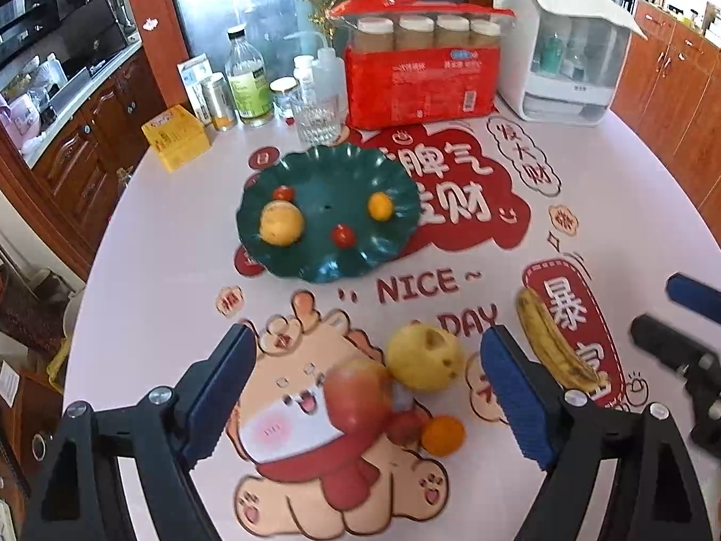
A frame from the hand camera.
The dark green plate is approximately twenty-four centimetres in width.
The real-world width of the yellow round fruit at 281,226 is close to five centimetres.
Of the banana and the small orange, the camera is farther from the small orange.
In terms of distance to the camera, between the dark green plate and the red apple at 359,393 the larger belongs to the dark green plate.
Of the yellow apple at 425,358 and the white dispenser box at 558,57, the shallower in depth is the yellow apple.
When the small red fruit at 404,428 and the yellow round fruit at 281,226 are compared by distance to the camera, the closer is the small red fruit.
